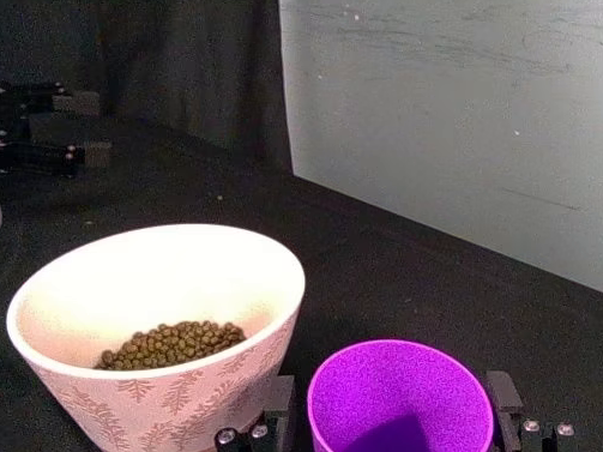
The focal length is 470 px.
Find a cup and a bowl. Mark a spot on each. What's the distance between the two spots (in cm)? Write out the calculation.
Cup: at (401, 416), depth ~ 16.6 cm
Bowl: at (157, 339), depth ~ 27.6 cm
Gap across the image ~ 13.3 cm
Depth gap = 27.6 - 16.6 = 11.0 cm
Distance = sqrt(gap across the image**2 + depth gap**2) = sqrt(13.3**2 + 11.0**2) = 17.3 cm
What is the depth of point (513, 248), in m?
0.763
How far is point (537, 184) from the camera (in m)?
0.704
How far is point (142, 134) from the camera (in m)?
0.732
